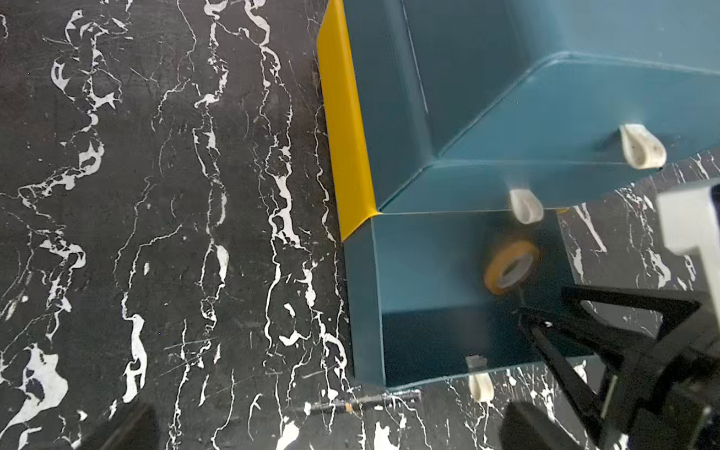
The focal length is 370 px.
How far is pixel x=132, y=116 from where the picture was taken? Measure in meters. ~0.290 m.
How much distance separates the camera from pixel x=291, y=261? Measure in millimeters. ~303 mm.
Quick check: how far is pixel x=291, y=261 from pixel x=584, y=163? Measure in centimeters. ~21.3 cm.
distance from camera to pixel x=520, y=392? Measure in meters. ~0.344 m.
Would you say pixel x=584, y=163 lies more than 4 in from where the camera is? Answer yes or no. Yes.
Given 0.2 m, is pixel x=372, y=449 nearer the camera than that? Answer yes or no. No.
